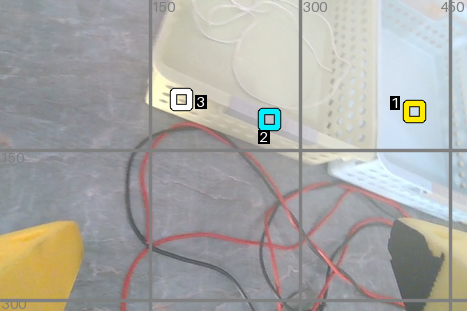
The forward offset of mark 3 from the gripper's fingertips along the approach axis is 17.7 centimeters.
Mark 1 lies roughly 43.9 centimeters from the fingertips.
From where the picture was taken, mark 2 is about 24.2 centimeters away.
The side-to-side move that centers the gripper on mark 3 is 4.4 centimeters left.
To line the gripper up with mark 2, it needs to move 2.7 centimeters right.
